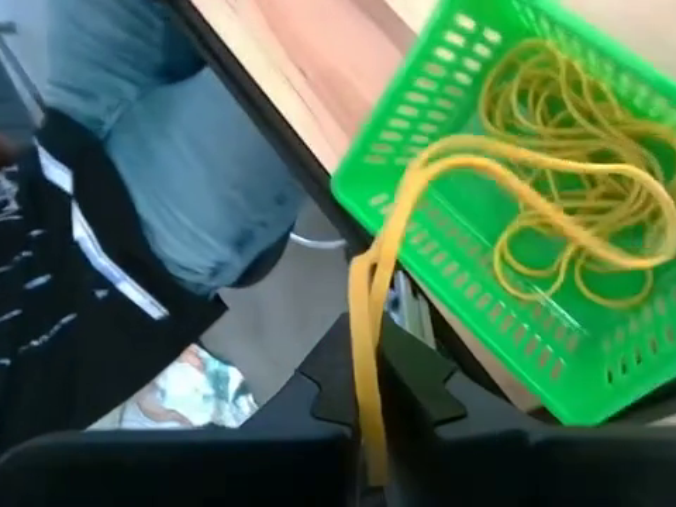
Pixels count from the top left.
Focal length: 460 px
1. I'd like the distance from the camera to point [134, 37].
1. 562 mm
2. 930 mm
1
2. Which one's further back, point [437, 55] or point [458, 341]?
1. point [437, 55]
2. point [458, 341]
2
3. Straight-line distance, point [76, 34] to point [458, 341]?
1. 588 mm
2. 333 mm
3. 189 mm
1
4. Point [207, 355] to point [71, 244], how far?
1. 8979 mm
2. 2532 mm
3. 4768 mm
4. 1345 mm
4
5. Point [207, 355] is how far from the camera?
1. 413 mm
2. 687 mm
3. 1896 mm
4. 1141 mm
3
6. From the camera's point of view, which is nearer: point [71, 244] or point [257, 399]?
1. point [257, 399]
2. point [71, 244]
2
